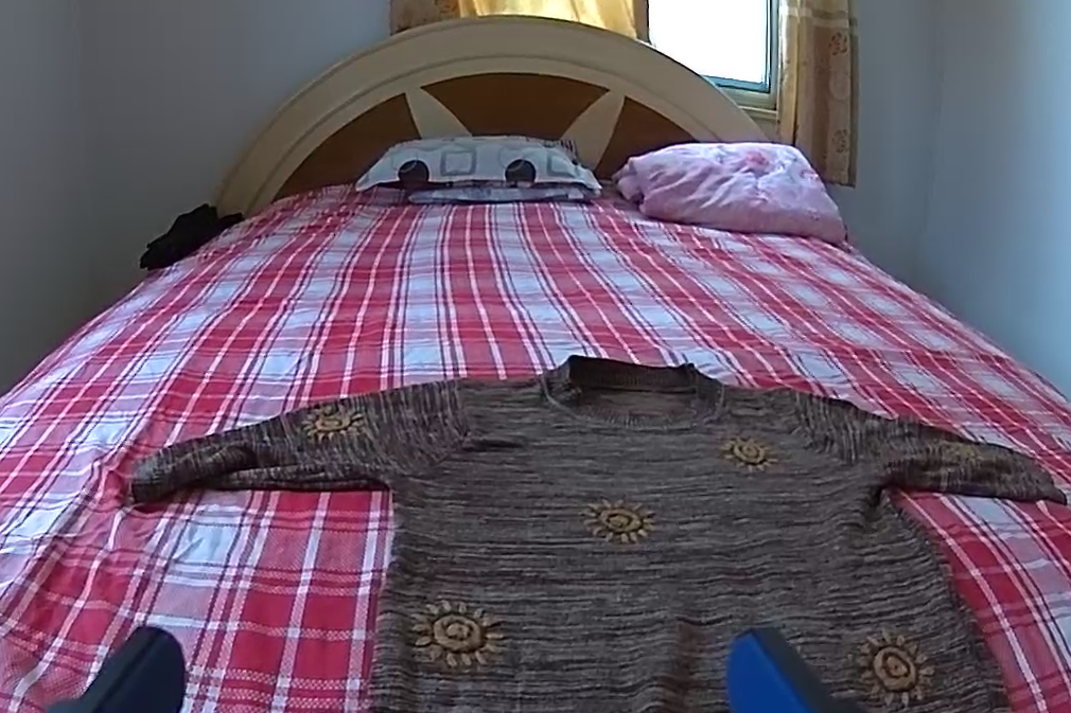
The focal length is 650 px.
<question>Which one is closer to the lens, the brown streaked knit garment or the patterned pillow at (514, 162), in this image? Answer in a sentence.</question>
<answer>Looking at the brown streaked knit garment and the patterned pillow at (514, 162), what sits nearer the lens is the brown streaked knit garment.</answer>
<question>The round wooden headboard is how far from the camera (millimetres)? Answer in a sentence.</question>
<answer>Looking through the camera, the round wooden headboard is about 1707 millimetres away.</answer>
<question>I want to know how far the golden sun motif at (456, 635) is from the camera. Measure in millimetres. Answer in a sentence.</question>
<answer>The distance from the camera to the golden sun motif at (456, 635) comes out to 366 millimetres.</answer>
<question>Can I get the width of the golden sun motif at (456, 635) (millimetres)? Answer in a sentence.</question>
<answer>The breadth of the golden sun motif at (456, 635) is about 51 millimetres.</answer>
<question>Not the pixel distance, the real one: how far is the round wooden headboard at (597, 90) from the patterned pillow at (514, 162) (millimetres)? Answer in a sentence.</question>
<answer>The estimated distance from the patterned pillow at (514, 162) to the round wooden headboard at (597, 90) is 461 millimetres.</answer>
